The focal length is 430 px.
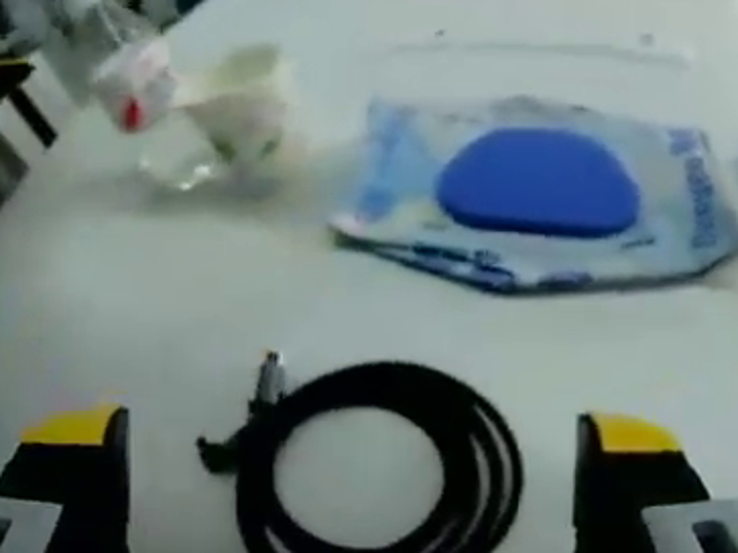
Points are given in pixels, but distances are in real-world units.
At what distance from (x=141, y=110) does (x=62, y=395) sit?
0.641 feet

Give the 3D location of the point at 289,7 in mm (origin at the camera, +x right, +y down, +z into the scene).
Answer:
(-105, -364, 498)

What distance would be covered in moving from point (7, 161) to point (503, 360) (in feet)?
6.642

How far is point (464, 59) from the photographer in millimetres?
314

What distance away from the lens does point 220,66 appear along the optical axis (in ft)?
0.809

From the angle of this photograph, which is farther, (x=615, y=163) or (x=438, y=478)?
(x=615, y=163)

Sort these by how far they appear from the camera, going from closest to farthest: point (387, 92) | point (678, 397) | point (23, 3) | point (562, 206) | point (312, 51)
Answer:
point (678, 397)
point (562, 206)
point (387, 92)
point (312, 51)
point (23, 3)

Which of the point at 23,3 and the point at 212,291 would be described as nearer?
the point at 212,291

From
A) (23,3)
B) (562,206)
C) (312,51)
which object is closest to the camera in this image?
(562,206)

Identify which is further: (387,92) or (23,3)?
(23,3)

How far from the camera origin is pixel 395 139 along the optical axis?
24.8 cm

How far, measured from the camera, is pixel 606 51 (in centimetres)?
28.1

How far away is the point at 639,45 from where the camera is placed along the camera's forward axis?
27.7 centimetres

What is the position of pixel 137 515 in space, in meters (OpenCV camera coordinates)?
(-0.111, 0.123, 0.169)

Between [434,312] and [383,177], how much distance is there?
84 millimetres

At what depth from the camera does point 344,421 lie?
179mm

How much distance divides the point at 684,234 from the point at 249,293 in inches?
9.08

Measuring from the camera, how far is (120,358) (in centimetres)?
22.7

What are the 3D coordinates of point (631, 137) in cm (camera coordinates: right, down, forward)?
(15.5, -7.6, 20.9)

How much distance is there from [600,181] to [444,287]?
0.330ft

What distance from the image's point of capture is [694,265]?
0.526 ft

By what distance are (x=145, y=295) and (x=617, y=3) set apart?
502 mm

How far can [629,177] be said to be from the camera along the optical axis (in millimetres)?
195
